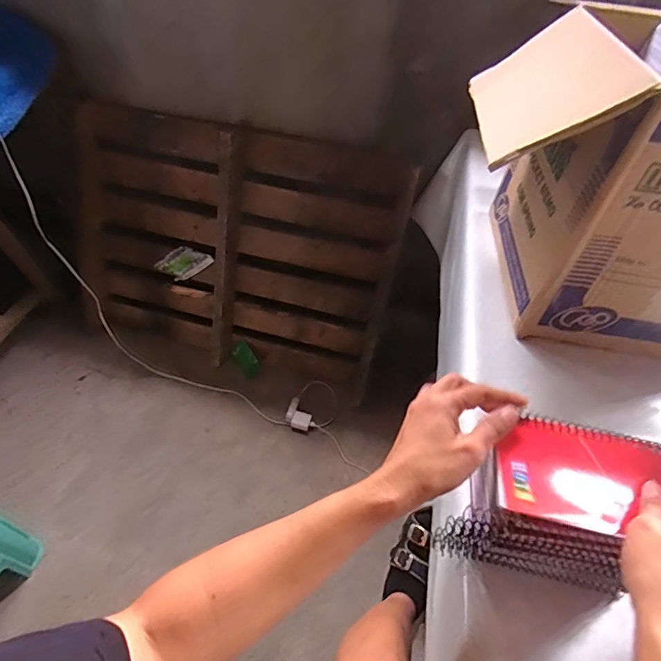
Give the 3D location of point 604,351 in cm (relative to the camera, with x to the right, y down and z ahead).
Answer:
(34.0, 2.6, 58.0)

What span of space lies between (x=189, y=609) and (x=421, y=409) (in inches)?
8.52

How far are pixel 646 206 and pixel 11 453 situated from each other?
1480mm

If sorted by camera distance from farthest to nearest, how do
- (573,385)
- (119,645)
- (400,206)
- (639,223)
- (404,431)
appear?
(400,206), (573,385), (639,223), (404,431), (119,645)

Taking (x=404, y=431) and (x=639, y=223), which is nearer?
(x=404, y=431)

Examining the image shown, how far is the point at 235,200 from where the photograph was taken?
47.35 inches

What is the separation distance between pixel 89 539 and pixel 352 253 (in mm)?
1012

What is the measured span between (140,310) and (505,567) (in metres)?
1.349

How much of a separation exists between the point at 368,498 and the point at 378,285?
100.3cm

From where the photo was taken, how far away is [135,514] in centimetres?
114.1

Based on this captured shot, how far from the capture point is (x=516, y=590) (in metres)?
0.376

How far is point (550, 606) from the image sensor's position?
373 mm

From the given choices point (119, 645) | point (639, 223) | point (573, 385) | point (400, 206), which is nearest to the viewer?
point (119, 645)

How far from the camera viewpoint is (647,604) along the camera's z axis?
0.821ft

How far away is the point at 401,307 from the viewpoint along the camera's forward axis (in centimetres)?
129.0

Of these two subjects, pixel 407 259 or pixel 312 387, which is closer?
pixel 407 259

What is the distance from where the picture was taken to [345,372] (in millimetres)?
1401

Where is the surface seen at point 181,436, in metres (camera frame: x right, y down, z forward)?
(-0.439, 0.310, 1.276)

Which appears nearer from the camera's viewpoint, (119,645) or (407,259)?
(119,645)

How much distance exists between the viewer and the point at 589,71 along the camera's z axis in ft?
1.982

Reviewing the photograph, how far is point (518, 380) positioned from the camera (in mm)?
558

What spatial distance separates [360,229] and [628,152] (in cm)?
82.1

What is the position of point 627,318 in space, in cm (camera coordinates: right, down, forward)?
(34.2, -1.4, 54.2)
